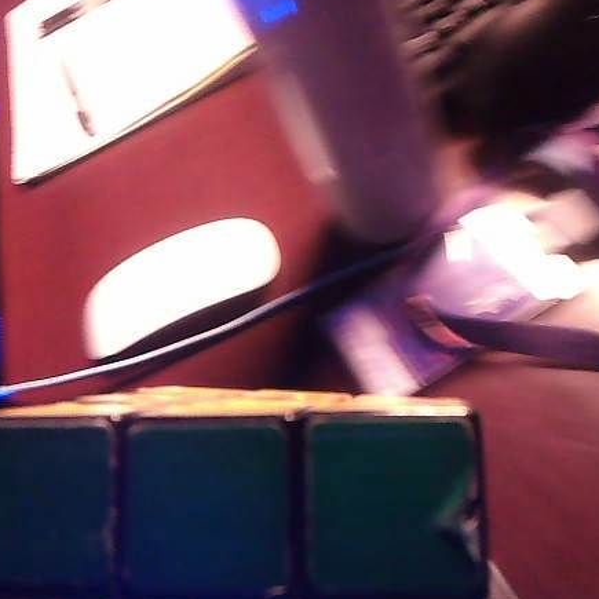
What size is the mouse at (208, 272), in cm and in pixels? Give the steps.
Actual size: about 12.6 cm
Edge pixels: (83, 325), (277, 244)
Apparent size = sqrt((277 - 83)^2 + (325 - 244)^2) = 210 px
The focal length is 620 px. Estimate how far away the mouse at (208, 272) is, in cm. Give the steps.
Distance = focal length * actual size / apparent size = 620 * 12.6 / 210 = 37.2 cm
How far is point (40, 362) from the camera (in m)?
0.36
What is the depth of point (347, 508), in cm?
6.9
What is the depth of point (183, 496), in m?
0.07
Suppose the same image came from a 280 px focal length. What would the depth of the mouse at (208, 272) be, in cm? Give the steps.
Distance = focal length * actual size / apparent size = 280 * 12.6 / 210 = 16.8 cm
